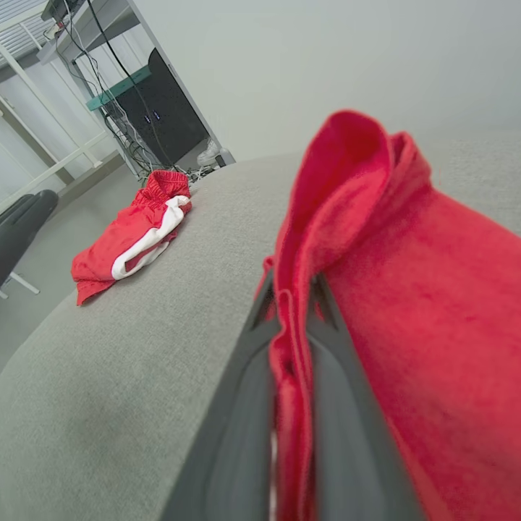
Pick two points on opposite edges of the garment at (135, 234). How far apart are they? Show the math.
Physical span ≈ 23.3 cm
Opposite edges: (76, 300), (187, 179)
Span in pixels = √((187 - 76)² + (300 - 179)²) = 164 px
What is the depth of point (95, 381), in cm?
30.1
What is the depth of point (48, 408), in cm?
31.2
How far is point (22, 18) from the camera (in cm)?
214.4
